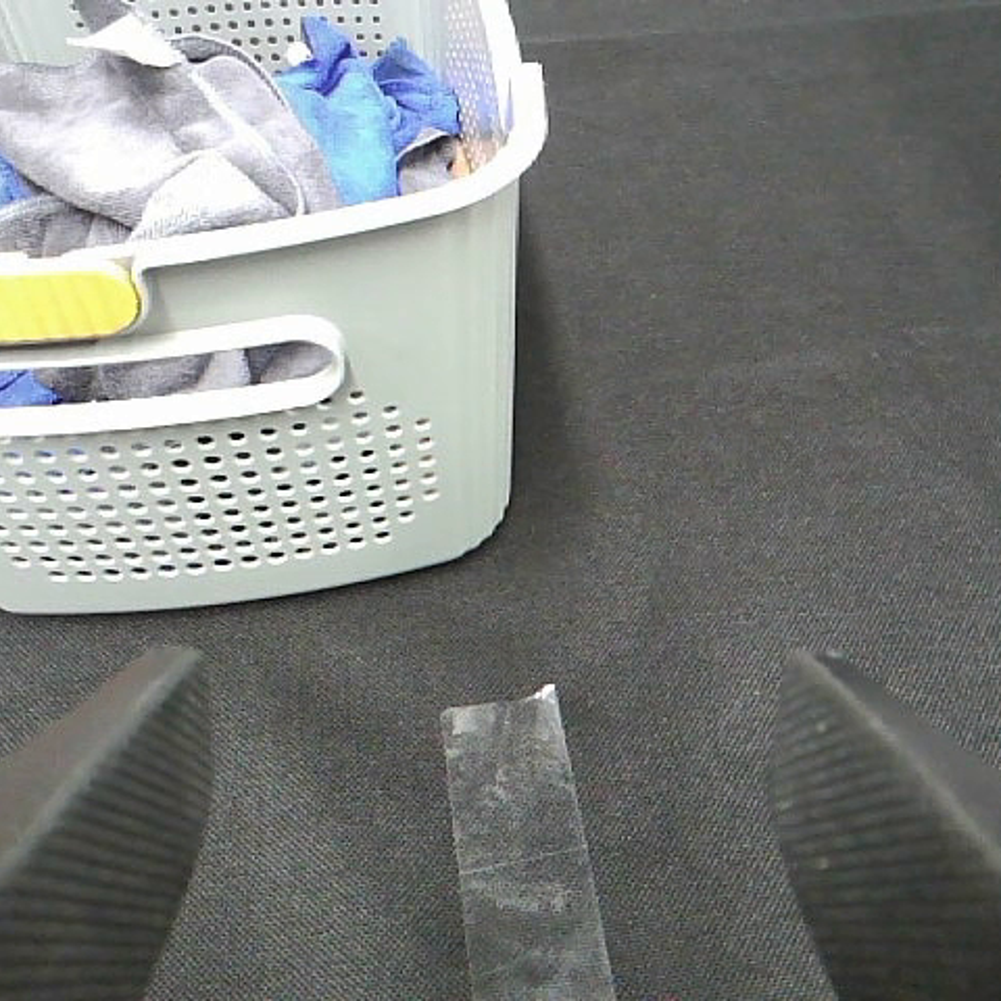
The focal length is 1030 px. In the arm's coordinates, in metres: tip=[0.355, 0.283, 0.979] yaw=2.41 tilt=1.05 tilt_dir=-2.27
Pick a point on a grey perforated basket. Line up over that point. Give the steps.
Grey perforated basket: at (230, 491)
Spot straight below the gripper: below the picture
Gap right in the picture: about -0.097 m
Gap up in the picture: about 0.165 m
Picture right, in the arm's axes = (cos(yaw), sin(yaw)) = (cos(2.41), sin(2.41)) = (-0.744, 0.668)
Picture up, in the arm's axes = (-sin(yaw), cos(yaw)) = (-0.668, -0.744)
Move = gap right * picture right + gap up * picture up = -0.097 * (-0.744, 0.668) + 0.165 * (-0.668, -0.744) = (-0.038, -0.188) m
New position = tip + move = (0.355, 0.283) + (-0.038, -0.188) = (0.317, 0.095) m
Length of the move = sqrt((-0.038)^2 + (-0.188)^2) = 0.192 m
Lined up before the move (within 0.02 m)? 0.192 >= 0.02, so no
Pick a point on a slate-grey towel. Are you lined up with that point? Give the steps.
Slate-grey towel: at (126, 136)
Spot straight below the gripper: below the picture
Gap right in the picture: about -0.161 m
Gap up in the picture: about 0.332 m
Picture right, in the arm's axes = (cos(yaw), sin(yaw)) = (cos(2.41), sin(2.41)) = (-0.744, 0.668)
Picture up, in the arm's axes = (-sin(yaw), cos(yaw)) = (-0.668, -0.744)
Move = gap right * picture right + gap up * picture up = -0.161 * (-0.744, 0.668) + 0.332 * (-0.668, -0.744) = (-0.102, -0.355) m
New position = tip + move = (0.355, 0.283) + (-0.102, -0.355) = (0.253, -0.072) m
Length of the move = sqrt((-0.102)^2 + (-0.355)^2) = 0.369 m
Lined up (within 0.02 m)? 0.369 >= 0.02, so no
